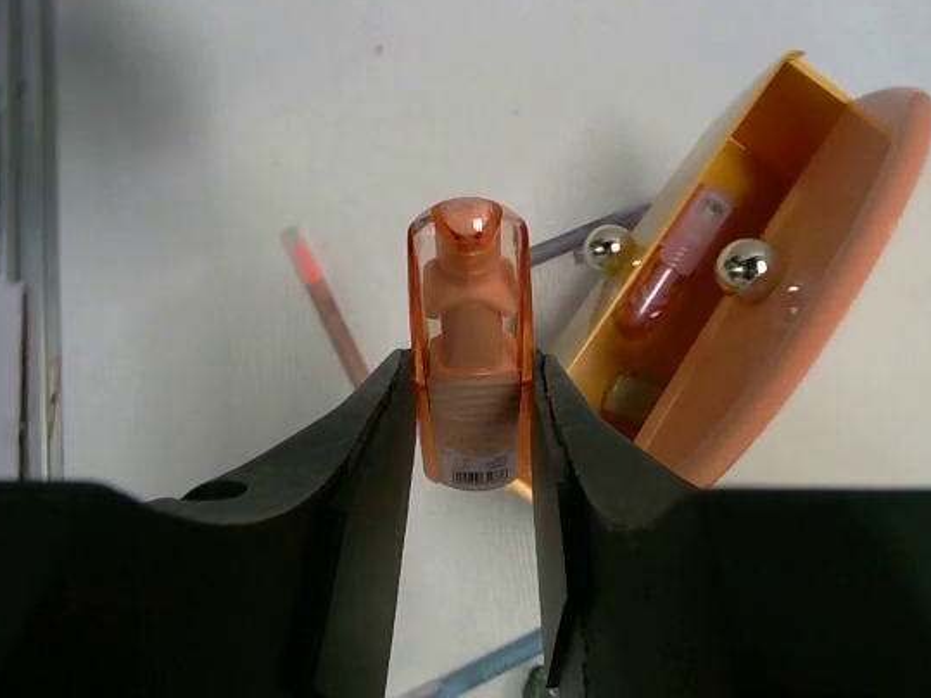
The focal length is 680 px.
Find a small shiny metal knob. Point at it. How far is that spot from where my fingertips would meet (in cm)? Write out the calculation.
Where the fingertips would meet: pixel (476, 369), depth ≈ 14.9 cm
Small shiny metal knob: pixel (748, 266), depth ≈ 22.9 cm
Ahead = object depth - fingertip depth = 22.9 - 14.9 = 8.0 cm
Right of the fingertips ≈ 8.9 cm
Down from the fingertips ≈ -2.6 cm
Total distance = √(ahead² + right² + down²) = √(8.0² + 8.9² + (-2.6)²) = 12.2 cm
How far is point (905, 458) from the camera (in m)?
0.19
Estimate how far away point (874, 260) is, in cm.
18.9
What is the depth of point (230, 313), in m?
0.42
